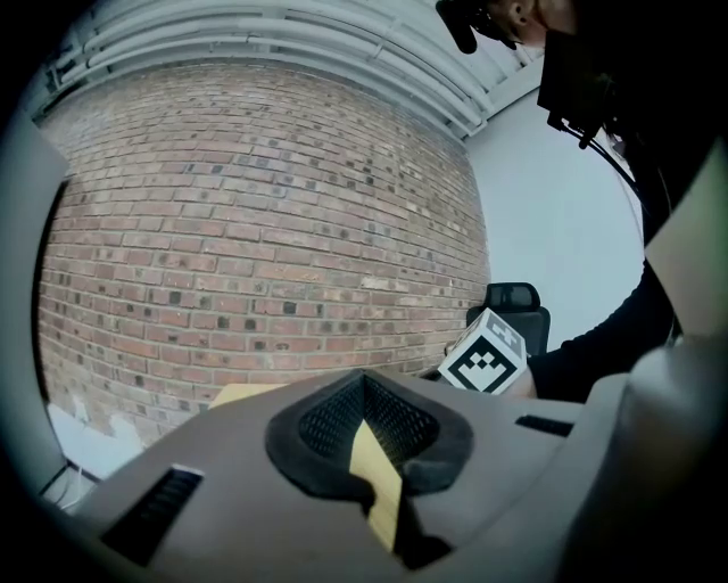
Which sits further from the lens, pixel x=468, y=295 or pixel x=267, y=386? Pixel x=468, y=295.
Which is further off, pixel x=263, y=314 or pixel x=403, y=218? Pixel x=403, y=218.
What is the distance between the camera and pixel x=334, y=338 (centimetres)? 59.3 centimeters.
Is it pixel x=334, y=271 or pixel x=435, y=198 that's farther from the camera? Pixel x=435, y=198.
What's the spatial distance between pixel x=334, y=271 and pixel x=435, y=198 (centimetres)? 77.6 centimeters.
